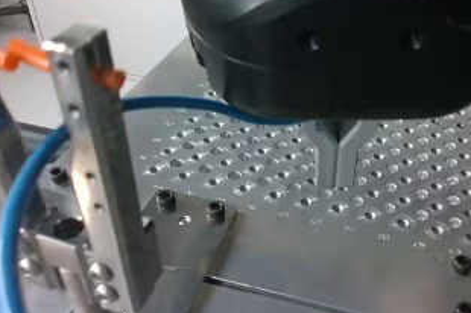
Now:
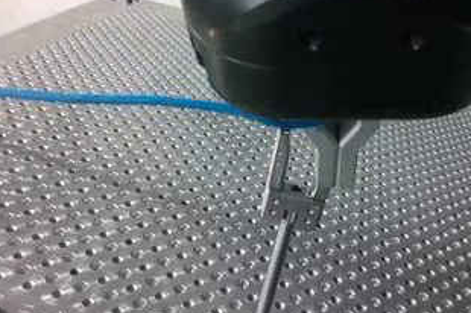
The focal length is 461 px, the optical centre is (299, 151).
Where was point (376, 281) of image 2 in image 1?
out of view
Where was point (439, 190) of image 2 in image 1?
out of view
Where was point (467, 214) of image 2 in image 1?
out of view
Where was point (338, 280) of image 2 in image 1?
out of view
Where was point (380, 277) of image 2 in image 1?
out of view
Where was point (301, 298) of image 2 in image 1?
out of view
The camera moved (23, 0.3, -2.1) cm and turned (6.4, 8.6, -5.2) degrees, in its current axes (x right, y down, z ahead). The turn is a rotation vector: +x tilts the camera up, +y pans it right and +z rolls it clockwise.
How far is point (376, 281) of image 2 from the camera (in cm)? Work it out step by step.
Match in image 1: out of view, so can't triangulate
Estimated depth ≈ 37.8 cm
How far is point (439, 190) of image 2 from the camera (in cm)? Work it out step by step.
Match in image 1: out of view, so can't triangulate
Estimated depth ≈ 52.0 cm
